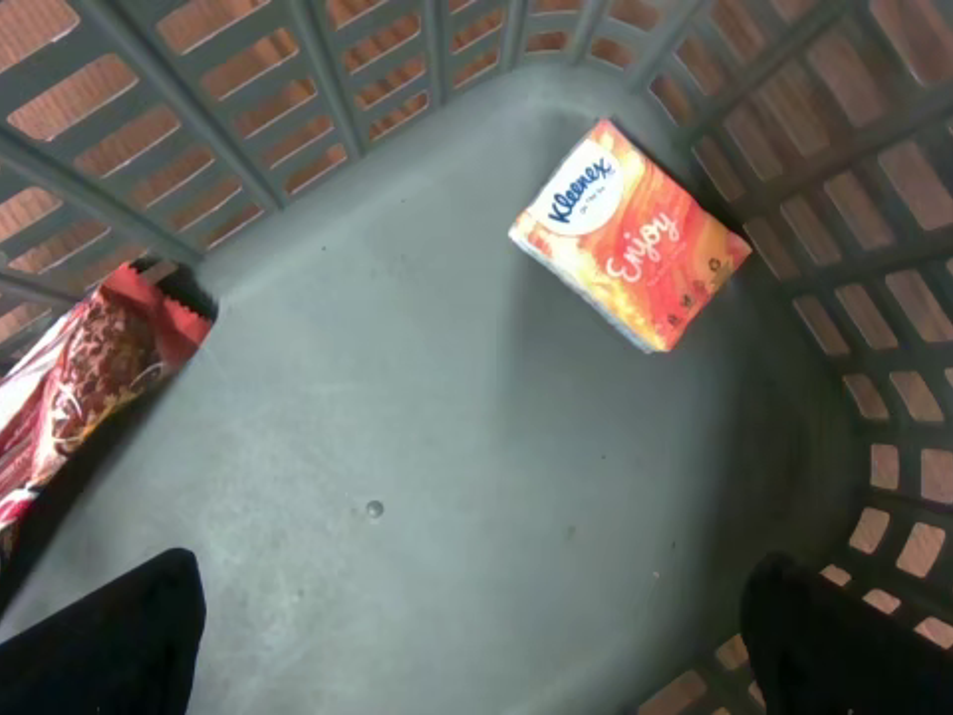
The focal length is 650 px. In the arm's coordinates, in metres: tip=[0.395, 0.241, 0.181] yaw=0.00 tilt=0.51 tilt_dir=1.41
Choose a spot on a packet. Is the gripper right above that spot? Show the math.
Packet: at (616, 229)
Spot straight below the gripper: (431, 463)
Offset right in the image ≈ 0.064 m
Offset up in the image ≈ 0.086 m
Image right, in the arm's axes = (cos(yaw), sin(yaw)) = (cos(0.00), sin(0.00)) = (1.000, 0.000)
Image up, in the arm's axes = (-sin(yaw), cos(yaw)) = (0.000, 1.000)
Move = offset right × image right + offset up × image up = 0.064 × (1.000, 0.000) + 0.086 × (0.000, 1.000) = (0.064, 0.086) m
New position = tip + move = (0.395, 0.241) + (0.064, 0.086) = (0.459, 0.327) m
Length of the move = √(0.064² + 0.086²) = 0.107 m
Lined up (within 0.02 m)? 0.107 ≥ 0.02, so no
